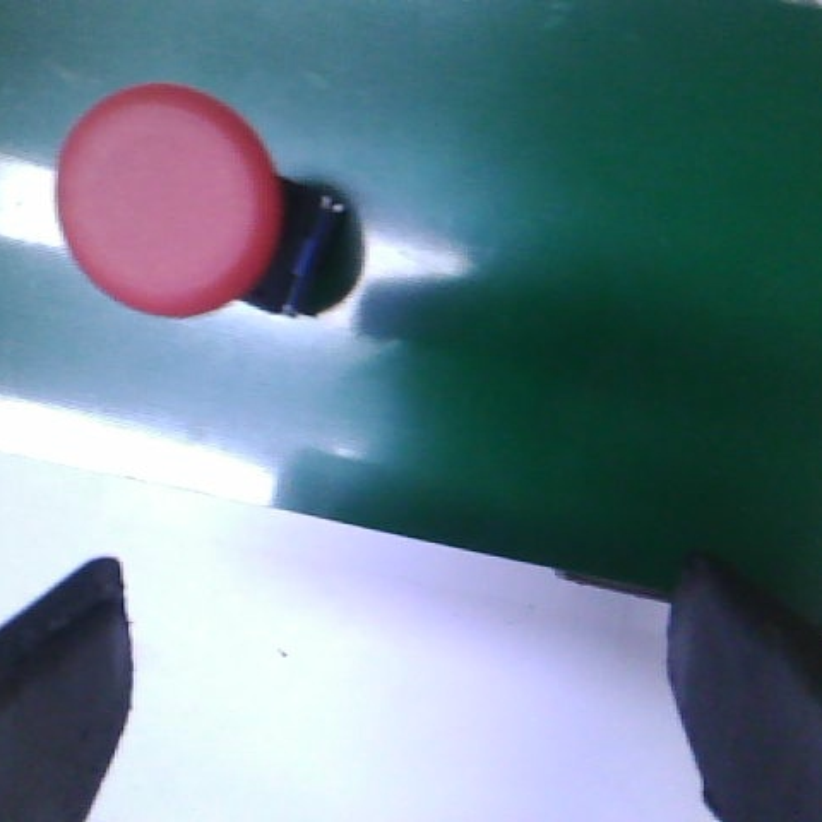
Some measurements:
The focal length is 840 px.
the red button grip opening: 1.4 inches
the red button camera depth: 5.4 inches
